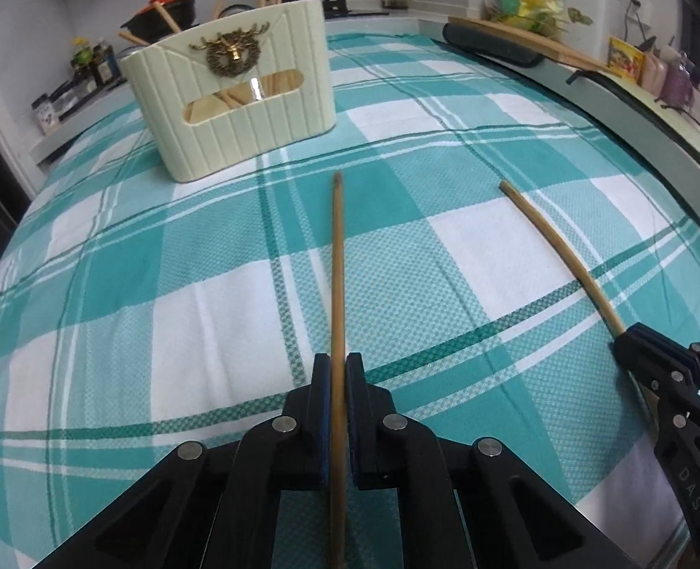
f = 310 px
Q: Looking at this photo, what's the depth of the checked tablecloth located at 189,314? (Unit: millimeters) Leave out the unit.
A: 142
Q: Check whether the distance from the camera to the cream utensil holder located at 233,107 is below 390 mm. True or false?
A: True
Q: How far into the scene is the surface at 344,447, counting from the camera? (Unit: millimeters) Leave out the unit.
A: 102
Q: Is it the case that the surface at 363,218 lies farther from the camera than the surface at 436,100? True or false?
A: False
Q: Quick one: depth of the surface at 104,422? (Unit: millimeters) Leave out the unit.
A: 106
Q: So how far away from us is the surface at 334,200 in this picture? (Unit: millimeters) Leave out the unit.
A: 183
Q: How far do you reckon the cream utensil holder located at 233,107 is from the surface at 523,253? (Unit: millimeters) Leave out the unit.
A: 219
